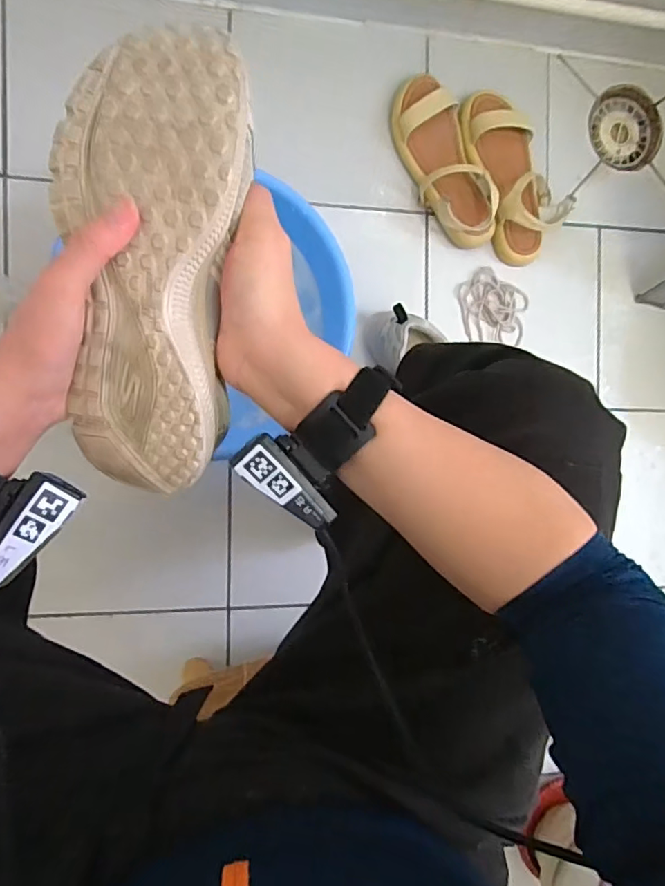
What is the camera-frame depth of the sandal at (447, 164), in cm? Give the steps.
Edge pixels: (407, 79), (481, 247)
True size across the view: about 28.0 cm
Apparent size = sqrt((481 - 407)^2 + (247 - 79)^2) = 184 px
Focal length: about 540 px
Distance from the camera = focal length * true size / apparent size = 540 * 28.0 / 184 = 82.2 cm
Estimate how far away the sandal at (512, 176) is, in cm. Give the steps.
Edge pixels: (481, 91), (531, 262)
True size across the view: about 27.7 cm
Apparent size = sqrt((531 - 481)^2 + (262 - 91)^2) = 178 px
Distance from the camera = focal length * true size / apparent size = 540 * 27.7 / 178 = 84.0 cm
